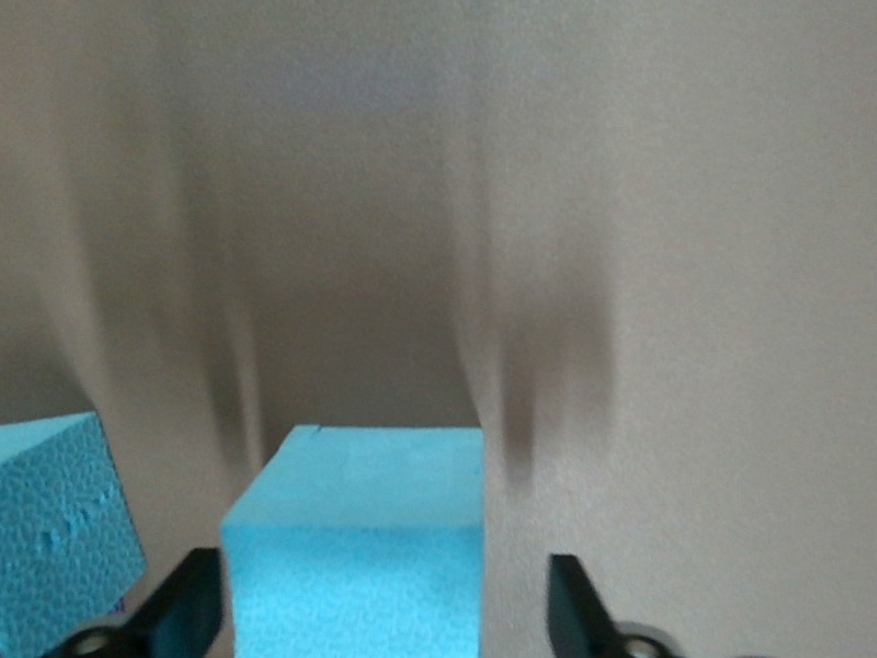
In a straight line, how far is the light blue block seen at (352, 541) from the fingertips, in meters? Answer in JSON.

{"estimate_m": 0.051}

